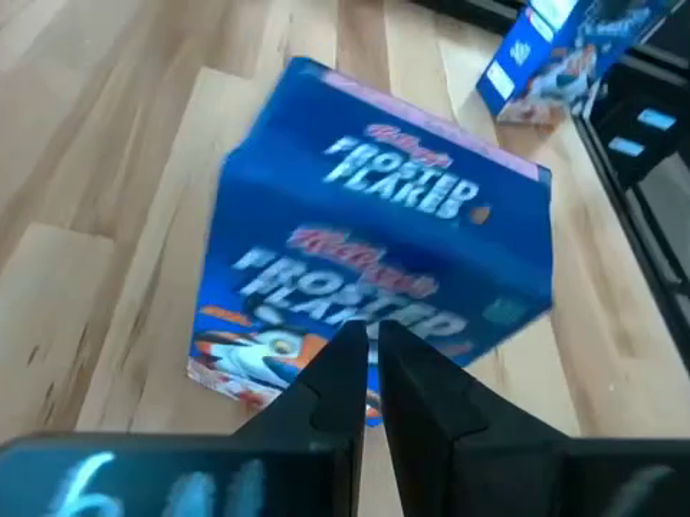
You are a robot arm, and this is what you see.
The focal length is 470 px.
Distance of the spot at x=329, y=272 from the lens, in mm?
103 mm
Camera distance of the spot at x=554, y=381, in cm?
24.2 cm
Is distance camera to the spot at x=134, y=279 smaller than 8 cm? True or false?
False
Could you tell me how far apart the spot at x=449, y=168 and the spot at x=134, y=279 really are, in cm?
14.8 cm
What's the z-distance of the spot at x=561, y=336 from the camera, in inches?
10.3 in
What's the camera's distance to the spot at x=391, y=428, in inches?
3.6 in
